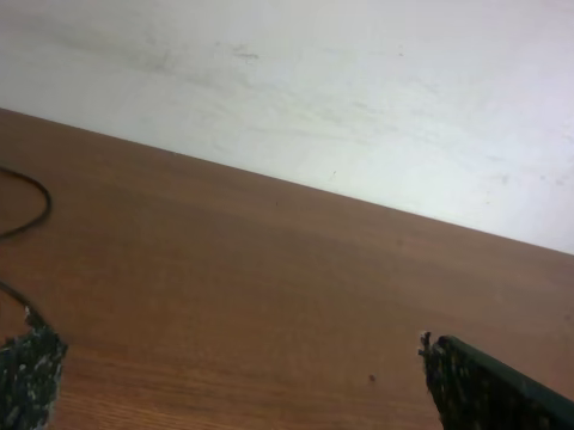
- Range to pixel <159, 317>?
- 12.4 inches.
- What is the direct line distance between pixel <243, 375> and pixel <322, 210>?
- 13.0 inches.
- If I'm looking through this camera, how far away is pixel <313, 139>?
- 24.2 inches.
